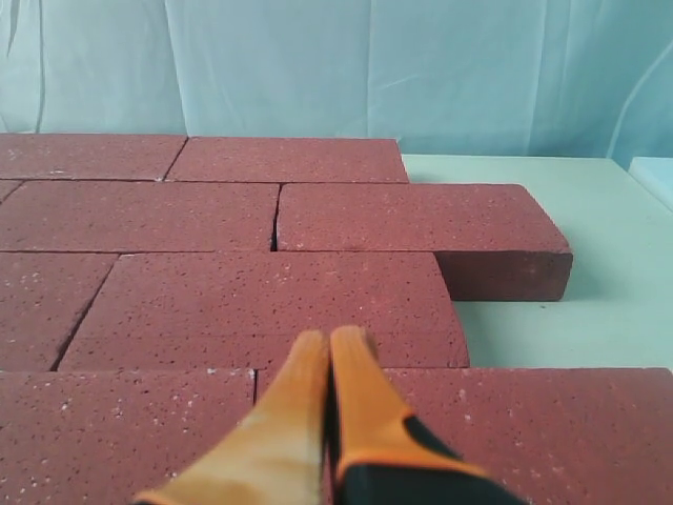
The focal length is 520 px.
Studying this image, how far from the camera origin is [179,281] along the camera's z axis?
1.189 feet

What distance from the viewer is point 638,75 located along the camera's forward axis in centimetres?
63.9

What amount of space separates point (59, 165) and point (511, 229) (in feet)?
1.417

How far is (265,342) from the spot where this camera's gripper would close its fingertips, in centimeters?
20.2

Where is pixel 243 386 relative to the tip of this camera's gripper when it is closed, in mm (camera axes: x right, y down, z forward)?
(-50, 53, 162)

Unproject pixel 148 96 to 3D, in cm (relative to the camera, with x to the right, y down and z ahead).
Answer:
(-24.5, -17.6, 68.4)

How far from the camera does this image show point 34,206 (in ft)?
1.466

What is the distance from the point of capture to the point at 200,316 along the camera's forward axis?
33.3cm

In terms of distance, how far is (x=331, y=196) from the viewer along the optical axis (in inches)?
18.71

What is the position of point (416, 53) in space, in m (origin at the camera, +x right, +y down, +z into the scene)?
(0.099, -0.218, 0.639)

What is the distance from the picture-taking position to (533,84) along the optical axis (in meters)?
0.651

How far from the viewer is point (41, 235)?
1.345ft

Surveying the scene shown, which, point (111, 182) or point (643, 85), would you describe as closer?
point (111, 182)

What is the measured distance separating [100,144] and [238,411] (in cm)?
40.4

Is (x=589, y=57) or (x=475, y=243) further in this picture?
(x=589, y=57)

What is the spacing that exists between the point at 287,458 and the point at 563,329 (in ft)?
1.269

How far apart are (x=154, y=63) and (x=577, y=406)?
1.991ft

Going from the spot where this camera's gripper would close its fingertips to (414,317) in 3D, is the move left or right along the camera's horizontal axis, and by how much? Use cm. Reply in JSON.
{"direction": "right", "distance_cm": 5.2}

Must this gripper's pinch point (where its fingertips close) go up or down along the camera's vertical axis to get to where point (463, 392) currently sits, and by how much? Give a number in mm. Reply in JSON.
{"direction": "down", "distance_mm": 58}

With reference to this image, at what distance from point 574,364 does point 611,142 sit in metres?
0.420

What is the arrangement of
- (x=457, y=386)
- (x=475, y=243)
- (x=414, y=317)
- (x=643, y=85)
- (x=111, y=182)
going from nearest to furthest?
(x=457, y=386)
(x=414, y=317)
(x=475, y=243)
(x=111, y=182)
(x=643, y=85)

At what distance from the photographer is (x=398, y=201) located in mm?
471

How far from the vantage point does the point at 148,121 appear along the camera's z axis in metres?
0.701

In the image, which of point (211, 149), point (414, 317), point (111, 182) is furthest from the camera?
point (211, 149)

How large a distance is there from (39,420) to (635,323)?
415 millimetres

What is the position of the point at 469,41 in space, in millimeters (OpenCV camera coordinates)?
(161, -227, 628)
